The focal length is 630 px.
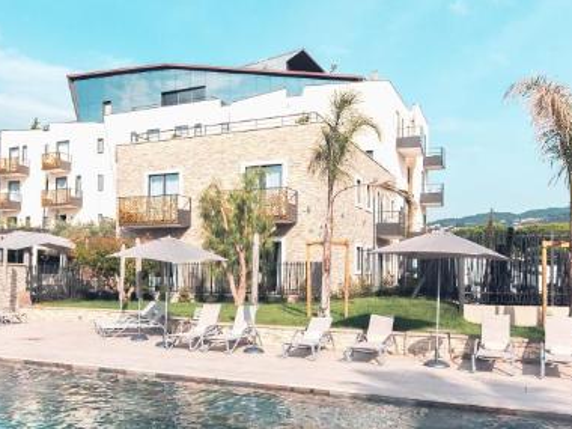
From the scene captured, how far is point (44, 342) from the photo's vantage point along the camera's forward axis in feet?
45.4

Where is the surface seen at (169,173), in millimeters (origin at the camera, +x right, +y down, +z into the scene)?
(-4887, -1603, 25901)

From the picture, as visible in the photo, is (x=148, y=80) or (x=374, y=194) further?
(x=148, y=80)

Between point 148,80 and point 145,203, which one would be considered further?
point 148,80

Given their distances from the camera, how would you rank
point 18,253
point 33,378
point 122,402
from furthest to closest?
point 18,253, point 33,378, point 122,402

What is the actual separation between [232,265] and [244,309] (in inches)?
258

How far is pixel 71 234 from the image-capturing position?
92.6 feet

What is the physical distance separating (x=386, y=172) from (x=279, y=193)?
25.5ft

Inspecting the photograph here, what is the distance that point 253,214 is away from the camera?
19562 millimetres

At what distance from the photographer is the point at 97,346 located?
13395 millimetres

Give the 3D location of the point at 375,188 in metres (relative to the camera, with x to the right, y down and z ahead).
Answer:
(3.65, -0.97, 28.10)

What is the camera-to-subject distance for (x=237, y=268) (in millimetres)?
20971

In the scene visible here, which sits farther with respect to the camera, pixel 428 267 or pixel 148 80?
pixel 148 80

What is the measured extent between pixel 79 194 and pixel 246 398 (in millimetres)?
32562

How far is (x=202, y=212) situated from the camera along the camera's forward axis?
2137 cm

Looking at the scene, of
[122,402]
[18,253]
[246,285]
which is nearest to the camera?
[122,402]

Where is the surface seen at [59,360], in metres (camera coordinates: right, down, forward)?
(-4.28, 2.75, 11.28)

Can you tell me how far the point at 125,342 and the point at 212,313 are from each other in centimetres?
220

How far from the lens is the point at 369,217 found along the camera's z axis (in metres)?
27.2

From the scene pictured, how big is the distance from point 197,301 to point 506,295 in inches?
401

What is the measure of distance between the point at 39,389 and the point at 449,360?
7578mm

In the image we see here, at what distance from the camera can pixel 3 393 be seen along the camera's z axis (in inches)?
351

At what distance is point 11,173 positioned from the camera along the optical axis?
131ft
